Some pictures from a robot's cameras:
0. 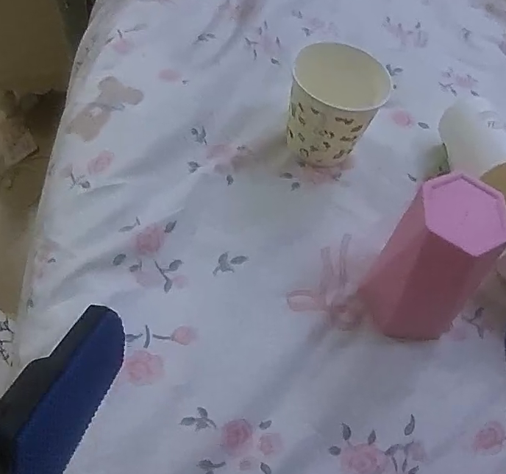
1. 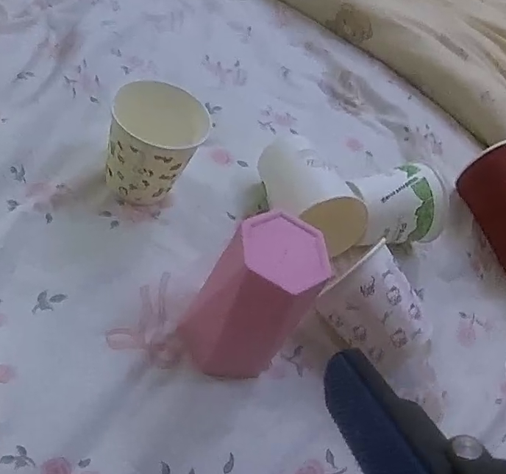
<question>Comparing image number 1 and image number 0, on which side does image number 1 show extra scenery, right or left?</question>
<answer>right</answer>
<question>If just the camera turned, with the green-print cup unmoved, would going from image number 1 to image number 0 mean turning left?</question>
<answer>yes</answer>
